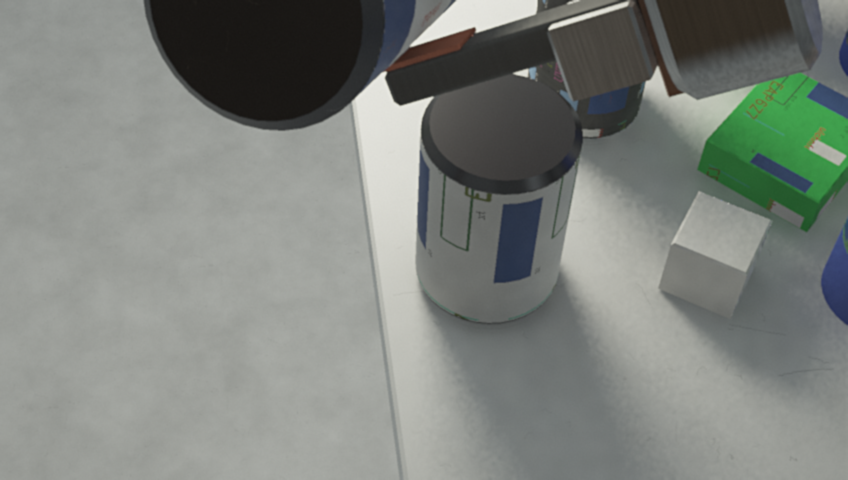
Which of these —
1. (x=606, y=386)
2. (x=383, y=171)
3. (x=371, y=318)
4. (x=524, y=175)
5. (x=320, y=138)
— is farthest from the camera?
(x=320, y=138)

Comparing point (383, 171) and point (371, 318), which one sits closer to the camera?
point (383, 171)

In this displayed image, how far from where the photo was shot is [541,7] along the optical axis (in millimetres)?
675

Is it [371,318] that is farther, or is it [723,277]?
[371,318]

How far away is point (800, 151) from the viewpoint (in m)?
0.69

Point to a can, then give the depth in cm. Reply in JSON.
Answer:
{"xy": [495, 197], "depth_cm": 56.5}

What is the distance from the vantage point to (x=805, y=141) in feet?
2.28

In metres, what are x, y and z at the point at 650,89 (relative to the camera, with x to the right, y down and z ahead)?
(0.132, -0.088, 0.752)

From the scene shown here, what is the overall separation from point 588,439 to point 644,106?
22.3 centimetres

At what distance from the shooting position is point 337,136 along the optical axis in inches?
64.96

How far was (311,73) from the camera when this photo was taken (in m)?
0.33

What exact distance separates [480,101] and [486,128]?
17 mm

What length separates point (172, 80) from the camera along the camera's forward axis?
170.2cm

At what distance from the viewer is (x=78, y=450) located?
136.7 centimetres

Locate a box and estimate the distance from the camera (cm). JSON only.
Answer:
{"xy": [783, 148], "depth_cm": 69.1}

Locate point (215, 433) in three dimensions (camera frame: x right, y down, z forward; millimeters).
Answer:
(-224, 208, 1384)

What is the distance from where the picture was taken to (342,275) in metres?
1.52

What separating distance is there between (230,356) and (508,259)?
2.917 feet

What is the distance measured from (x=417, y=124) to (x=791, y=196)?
208 millimetres
